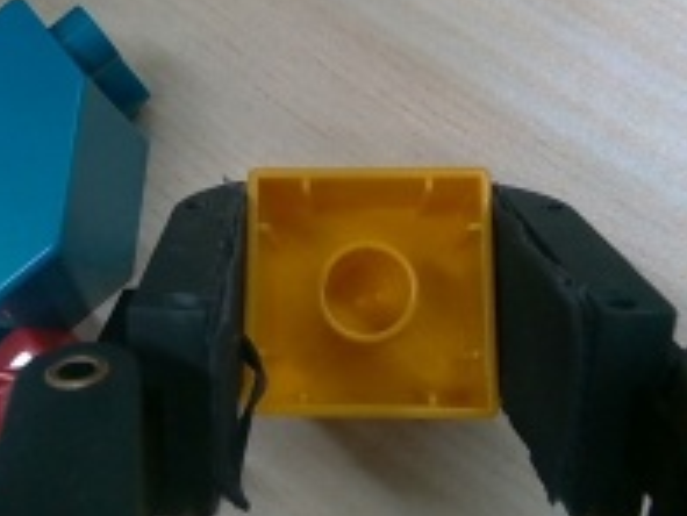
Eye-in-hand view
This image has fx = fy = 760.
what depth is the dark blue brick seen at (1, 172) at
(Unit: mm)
93mm
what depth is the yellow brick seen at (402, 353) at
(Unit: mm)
93mm
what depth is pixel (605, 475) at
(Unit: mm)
78mm
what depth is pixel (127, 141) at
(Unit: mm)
114mm
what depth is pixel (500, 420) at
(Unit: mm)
118mm
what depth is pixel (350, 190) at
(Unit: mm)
92mm
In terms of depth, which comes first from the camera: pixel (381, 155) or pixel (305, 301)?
Pixel (305, 301)
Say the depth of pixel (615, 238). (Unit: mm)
122mm
